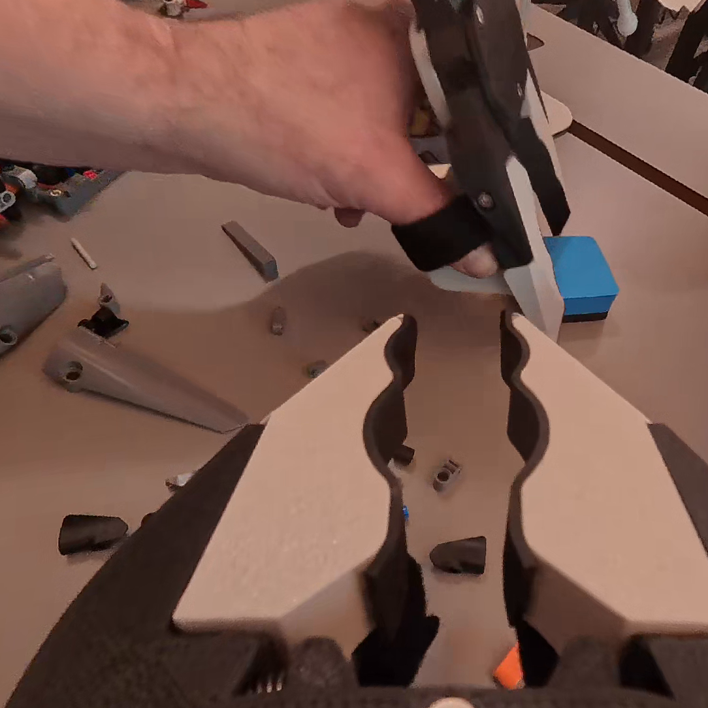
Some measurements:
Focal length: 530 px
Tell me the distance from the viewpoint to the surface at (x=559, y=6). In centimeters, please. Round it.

Looks like 216 cm.

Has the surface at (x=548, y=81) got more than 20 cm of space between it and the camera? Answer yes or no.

Yes.

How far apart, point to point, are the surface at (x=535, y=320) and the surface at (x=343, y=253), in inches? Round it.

It's about 5 in.

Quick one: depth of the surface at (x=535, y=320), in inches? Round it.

Around 9 in.

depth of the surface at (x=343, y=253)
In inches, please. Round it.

Depth: 12 in.

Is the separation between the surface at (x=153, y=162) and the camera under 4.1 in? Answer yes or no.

No.

